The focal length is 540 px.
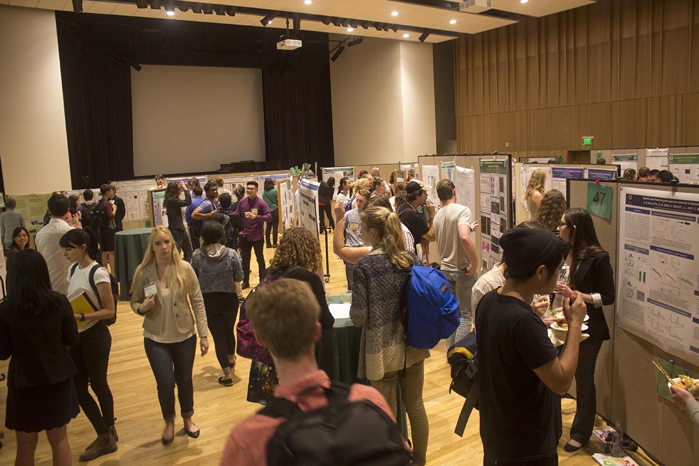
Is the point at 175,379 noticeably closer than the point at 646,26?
Yes

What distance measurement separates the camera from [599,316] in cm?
332

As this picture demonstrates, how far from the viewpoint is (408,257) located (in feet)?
9.94

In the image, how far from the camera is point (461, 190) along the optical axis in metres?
6.36

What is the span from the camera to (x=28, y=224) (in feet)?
32.9

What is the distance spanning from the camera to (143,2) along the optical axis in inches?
402

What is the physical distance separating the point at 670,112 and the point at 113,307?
41.4 feet

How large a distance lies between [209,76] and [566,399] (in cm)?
1590

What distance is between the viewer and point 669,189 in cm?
290

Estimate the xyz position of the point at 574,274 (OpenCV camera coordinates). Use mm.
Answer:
(1352, 251, 3279)

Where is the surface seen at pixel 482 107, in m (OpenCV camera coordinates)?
(4.00, -3.79, 16.44)

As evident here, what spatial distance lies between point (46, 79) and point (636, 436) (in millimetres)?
12244

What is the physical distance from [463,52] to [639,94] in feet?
18.7

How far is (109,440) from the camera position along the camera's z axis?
3889mm

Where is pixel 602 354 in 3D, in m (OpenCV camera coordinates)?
(1.71, 0.82, 3.67)

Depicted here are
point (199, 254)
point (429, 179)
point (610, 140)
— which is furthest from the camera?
point (610, 140)

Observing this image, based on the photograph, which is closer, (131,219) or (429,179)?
(429,179)

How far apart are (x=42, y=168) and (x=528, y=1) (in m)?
11.2

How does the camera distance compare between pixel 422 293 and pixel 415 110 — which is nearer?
pixel 422 293

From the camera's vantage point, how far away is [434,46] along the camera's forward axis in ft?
56.6

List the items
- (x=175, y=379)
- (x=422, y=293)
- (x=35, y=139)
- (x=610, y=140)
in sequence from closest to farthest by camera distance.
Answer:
(x=422, y=293) → (x=175, y=379) → (x=35, y=139) → (x=610, y=140)

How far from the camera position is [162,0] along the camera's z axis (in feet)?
34.5

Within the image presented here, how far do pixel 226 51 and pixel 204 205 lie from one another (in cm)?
1054
